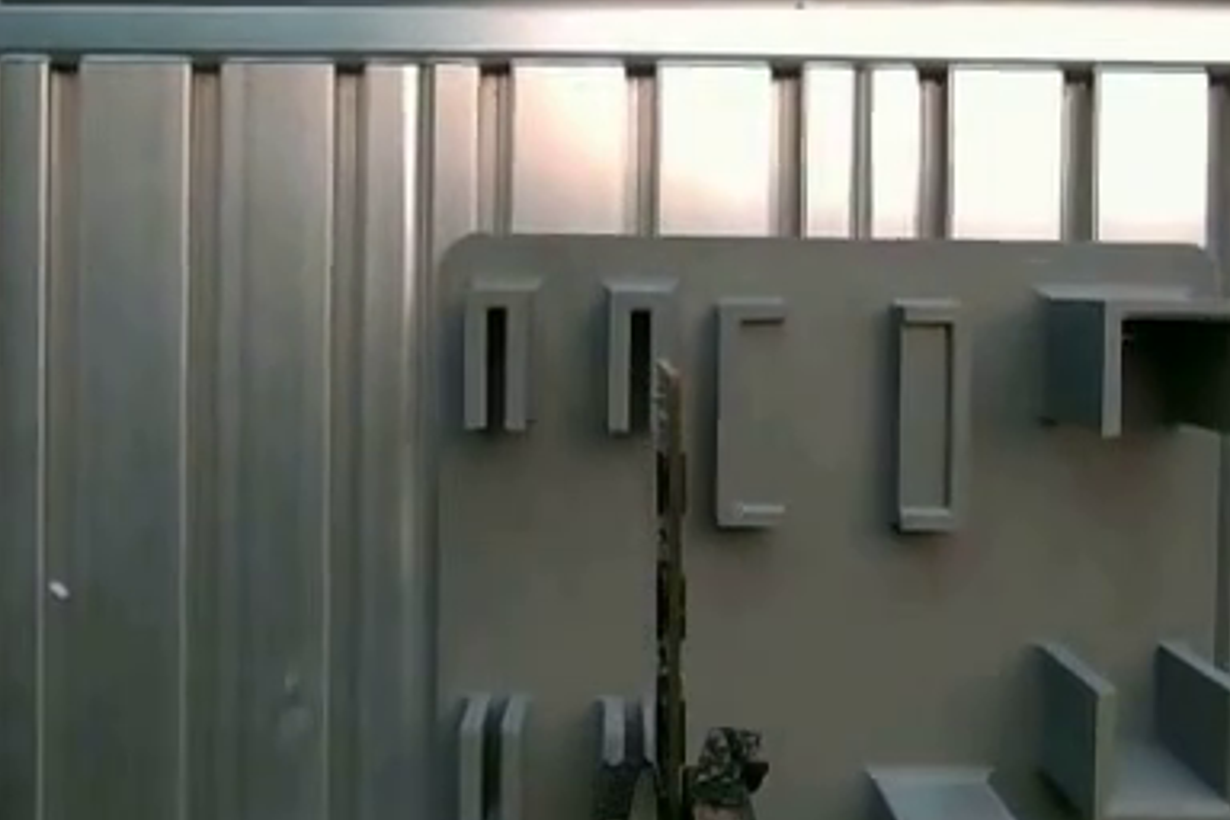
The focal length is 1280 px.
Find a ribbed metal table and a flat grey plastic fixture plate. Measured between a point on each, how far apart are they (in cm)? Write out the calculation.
Ribbed metal table: pixel (145, 462), depth: about 34.5 cm
Flat grey plastic fixture plate: pixel (847, 619), depth: about 33.7 cm
Offset across the image: about 19.3 cm
Depth offset = 34.5 - 33.7 = 0.8 cm
Total distance = sqrt(offset across the image^2 + depth offset^2) = sqrt(19.3^2 + 0.8^2) = 19.3 cm
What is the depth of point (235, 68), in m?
0.344
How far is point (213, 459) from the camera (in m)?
0.345
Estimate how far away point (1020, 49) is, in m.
0.342
